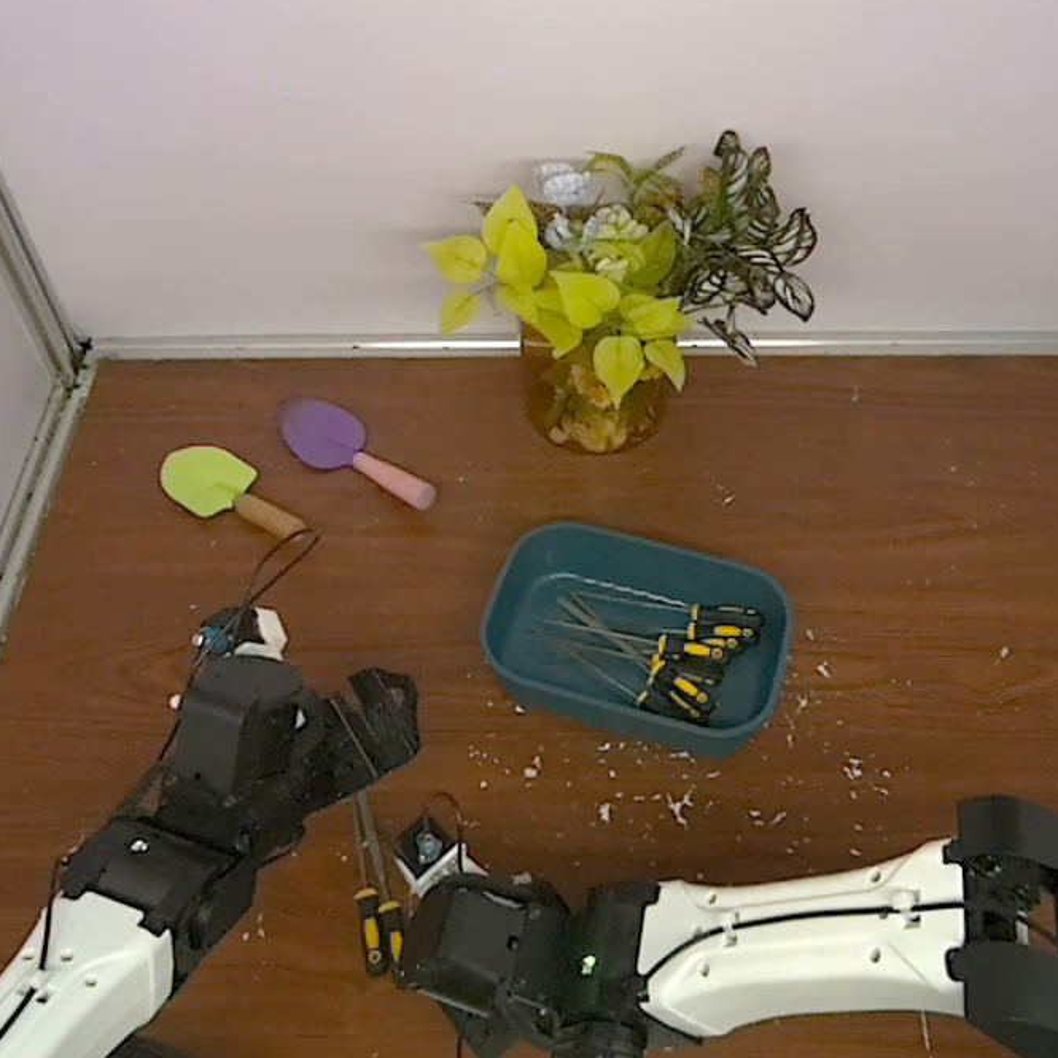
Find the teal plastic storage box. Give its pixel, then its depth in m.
(637, 637), 0.995 m
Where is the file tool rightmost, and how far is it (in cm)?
(699, 610), 100.9 cm
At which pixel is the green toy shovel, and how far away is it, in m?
(212, 484), 1.126 m
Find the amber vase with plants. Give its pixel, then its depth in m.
(613, 263), 1.038 m
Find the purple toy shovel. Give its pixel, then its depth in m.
(333, 441), 1.168 m
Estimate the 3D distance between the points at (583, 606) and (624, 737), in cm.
12.7
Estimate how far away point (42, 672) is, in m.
1.013
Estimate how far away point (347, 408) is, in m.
1.184
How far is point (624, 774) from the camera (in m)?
0.934
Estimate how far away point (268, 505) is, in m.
1.092
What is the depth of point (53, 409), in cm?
125.9
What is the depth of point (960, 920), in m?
0.474
